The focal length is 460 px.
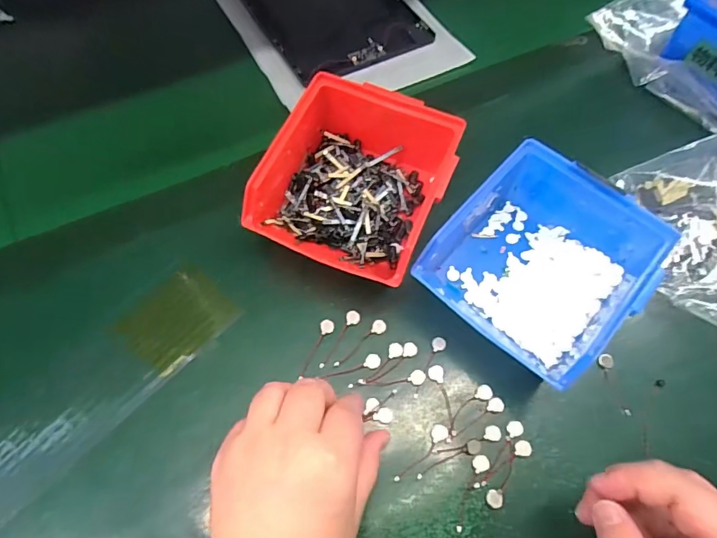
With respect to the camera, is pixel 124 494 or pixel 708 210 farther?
pixel 708 210

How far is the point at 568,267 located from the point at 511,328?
0.072 meters

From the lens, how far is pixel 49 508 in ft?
0.893

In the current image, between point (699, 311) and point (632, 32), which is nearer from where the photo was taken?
point (699, 311)

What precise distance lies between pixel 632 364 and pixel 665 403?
3.1cm

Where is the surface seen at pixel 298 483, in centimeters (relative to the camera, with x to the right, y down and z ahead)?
(-2.9, 10.3, 22.0)

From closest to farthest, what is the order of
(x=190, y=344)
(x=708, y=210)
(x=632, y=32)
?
(x=190, y=344) < (x=708, y=210) < (x=632, y=32)

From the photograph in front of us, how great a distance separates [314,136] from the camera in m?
0.371

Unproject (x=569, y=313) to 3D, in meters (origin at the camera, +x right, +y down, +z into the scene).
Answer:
(0.154, 0.032, 0.333)

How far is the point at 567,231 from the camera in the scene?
1.185 feet

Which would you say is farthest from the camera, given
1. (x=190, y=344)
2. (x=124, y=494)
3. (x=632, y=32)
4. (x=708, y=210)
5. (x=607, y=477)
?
(x=632, y=32)

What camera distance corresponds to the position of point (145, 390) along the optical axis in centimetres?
30.6

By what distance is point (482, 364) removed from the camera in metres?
0.318

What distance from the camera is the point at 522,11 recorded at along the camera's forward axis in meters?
0.656

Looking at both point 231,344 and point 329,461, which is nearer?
point 329,461

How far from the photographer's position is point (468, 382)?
312 mm

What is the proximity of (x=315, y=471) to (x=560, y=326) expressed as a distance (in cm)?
20.5

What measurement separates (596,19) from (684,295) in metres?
0.292

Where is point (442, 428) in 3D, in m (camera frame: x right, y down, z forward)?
(0.055, 0.105, 0.300)

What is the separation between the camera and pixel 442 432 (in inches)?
11.79

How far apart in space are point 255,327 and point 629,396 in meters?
0.266

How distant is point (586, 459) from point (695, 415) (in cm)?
8.6

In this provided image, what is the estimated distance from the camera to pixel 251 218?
1.043 feet
